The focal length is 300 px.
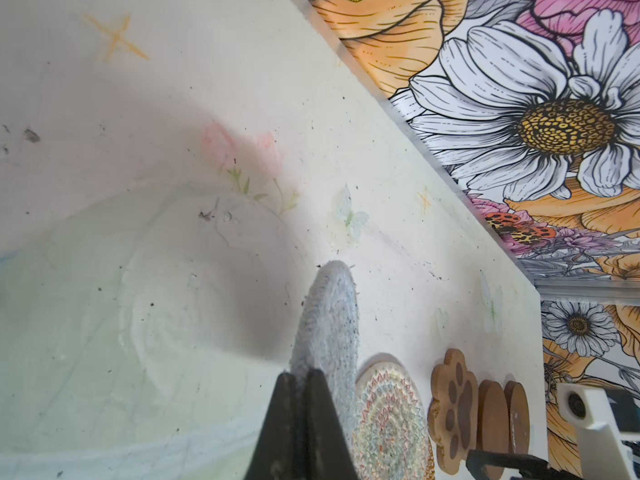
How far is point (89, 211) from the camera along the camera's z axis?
131 mm

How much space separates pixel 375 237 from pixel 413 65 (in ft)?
0.587

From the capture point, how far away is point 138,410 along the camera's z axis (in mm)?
141

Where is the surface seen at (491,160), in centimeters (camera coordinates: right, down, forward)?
(23.7, -10.5, 43.5)

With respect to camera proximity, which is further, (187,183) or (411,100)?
(411,100)

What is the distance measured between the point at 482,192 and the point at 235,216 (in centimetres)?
46.0

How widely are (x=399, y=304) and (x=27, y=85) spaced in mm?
305

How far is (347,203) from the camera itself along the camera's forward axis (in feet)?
0.871

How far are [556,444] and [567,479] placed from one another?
563 millimetres

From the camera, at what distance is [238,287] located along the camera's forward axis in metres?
0.183

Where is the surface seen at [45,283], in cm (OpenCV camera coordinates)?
(-11.2, 1.7, 11.9)

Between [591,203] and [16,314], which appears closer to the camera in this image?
[16,314]

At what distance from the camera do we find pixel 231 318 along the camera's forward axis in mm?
178

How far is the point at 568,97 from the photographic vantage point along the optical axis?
32.1 cm

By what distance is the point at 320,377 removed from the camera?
0.300ft

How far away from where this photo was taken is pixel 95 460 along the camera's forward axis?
12.9 centimetres

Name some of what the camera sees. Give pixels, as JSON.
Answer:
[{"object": "grey-blue coaster", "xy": [326, 322]}]

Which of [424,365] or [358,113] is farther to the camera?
[424,365]
